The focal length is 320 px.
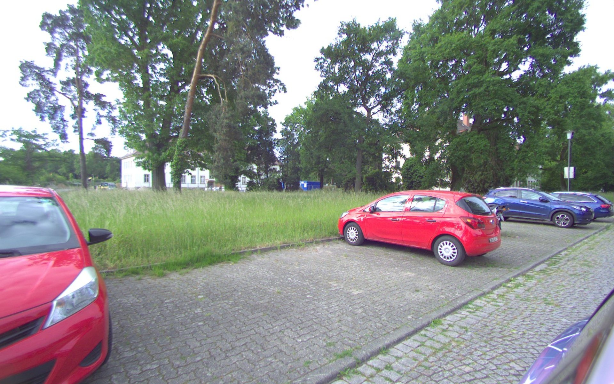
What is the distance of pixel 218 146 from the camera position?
22296mm

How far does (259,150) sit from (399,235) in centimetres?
4852

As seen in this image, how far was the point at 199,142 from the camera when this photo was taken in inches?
1022

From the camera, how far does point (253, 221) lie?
8.94 meters

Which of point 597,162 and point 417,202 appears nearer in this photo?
point 417,202

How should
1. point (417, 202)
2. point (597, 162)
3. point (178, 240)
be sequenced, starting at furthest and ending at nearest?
point (597, 162)
point (417, 202)
point (178, 240)

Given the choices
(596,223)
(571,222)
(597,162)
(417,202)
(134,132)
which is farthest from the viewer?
(597,162)

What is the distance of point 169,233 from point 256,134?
4741 cm

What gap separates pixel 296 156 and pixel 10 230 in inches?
1977

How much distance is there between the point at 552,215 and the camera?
13.4m

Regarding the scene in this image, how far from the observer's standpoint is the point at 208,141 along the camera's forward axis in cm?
2653

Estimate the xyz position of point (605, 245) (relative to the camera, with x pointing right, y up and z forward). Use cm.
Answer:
(825, -150, 865)

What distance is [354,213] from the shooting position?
8346 mm

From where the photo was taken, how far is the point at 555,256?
7.37 metres

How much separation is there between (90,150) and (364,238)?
127 ft

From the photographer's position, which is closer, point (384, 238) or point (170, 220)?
point (170, 220)

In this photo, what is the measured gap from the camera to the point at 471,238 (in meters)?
6.18

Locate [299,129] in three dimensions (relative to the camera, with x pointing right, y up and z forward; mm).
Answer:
(-522, 8731, 49048)

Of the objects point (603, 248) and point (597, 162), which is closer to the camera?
point (603, 248)

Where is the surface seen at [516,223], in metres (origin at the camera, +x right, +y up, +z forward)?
(9.11, -1.46, 13.56)

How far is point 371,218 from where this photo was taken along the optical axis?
26.0 ft

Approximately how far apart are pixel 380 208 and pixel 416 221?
1090mm

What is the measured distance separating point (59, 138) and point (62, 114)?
2.78m
